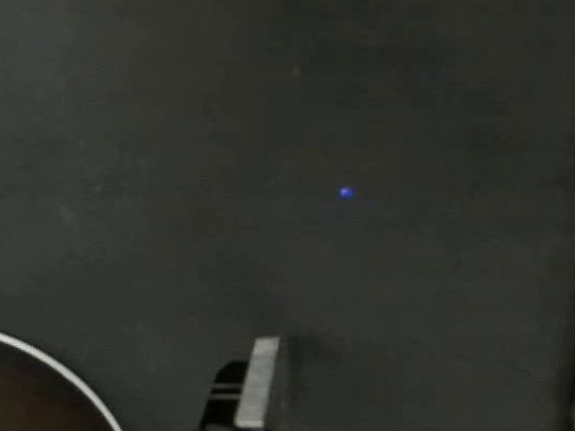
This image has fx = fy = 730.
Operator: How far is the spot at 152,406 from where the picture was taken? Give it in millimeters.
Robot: 169 mm, roughly.
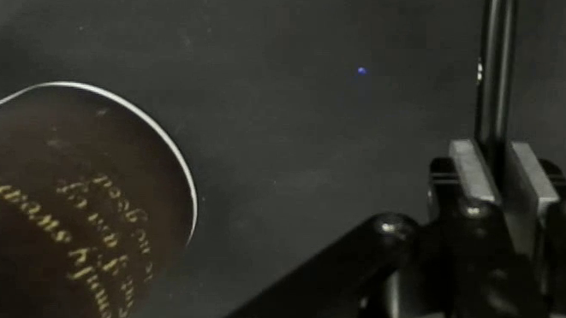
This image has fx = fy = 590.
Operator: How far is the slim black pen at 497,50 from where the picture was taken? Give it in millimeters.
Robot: 150 mm, roughly.
